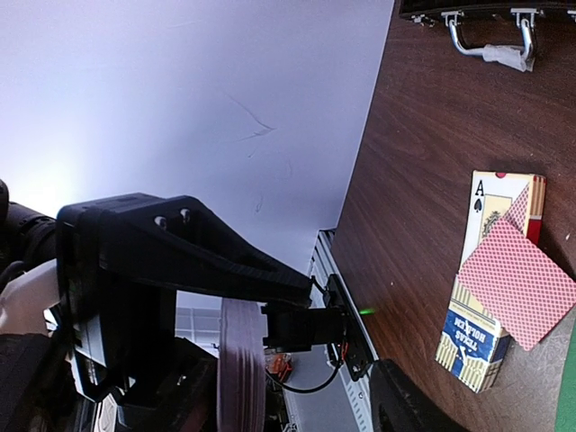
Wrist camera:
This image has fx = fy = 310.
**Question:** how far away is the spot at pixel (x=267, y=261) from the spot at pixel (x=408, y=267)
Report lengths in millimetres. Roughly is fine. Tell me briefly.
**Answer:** Somewhere around 274 millimeters.

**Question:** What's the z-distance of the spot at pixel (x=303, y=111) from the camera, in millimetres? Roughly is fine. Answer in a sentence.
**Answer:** It's 500 millimeters away.

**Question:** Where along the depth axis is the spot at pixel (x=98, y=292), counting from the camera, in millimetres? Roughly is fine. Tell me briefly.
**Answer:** About 97 millimeters from the camera.

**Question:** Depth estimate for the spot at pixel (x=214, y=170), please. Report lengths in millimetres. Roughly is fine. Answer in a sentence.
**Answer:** It's roughly 542 millimeters from the lens.

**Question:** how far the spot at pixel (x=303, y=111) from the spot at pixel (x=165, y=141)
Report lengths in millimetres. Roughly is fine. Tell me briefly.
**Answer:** Somewhere around 247 millimeters.

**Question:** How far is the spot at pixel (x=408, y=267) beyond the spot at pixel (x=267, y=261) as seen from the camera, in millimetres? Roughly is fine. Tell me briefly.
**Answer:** 224 millimeters farther.

